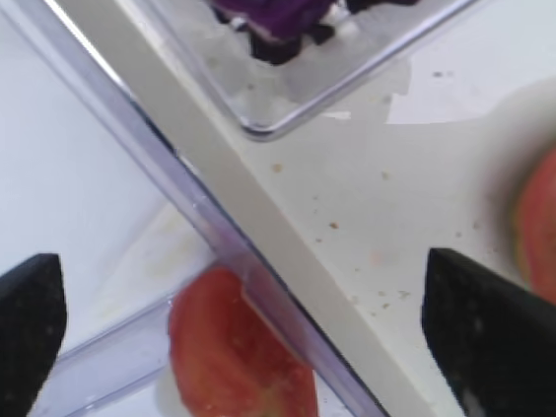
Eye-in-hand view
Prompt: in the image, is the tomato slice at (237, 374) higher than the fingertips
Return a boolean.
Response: false

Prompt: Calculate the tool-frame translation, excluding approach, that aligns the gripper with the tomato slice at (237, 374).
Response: 2 mm left, then 53 mm down

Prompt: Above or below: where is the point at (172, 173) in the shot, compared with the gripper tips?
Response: above

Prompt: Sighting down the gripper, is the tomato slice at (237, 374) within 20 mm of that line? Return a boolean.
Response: false

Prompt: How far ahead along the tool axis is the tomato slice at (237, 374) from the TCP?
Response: 25 mm

